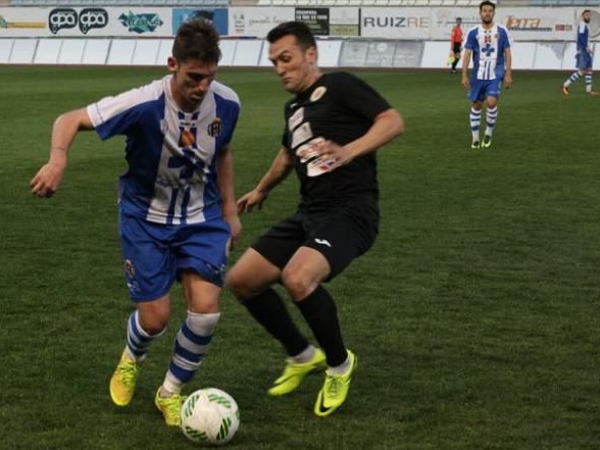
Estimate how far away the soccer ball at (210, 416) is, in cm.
578.9
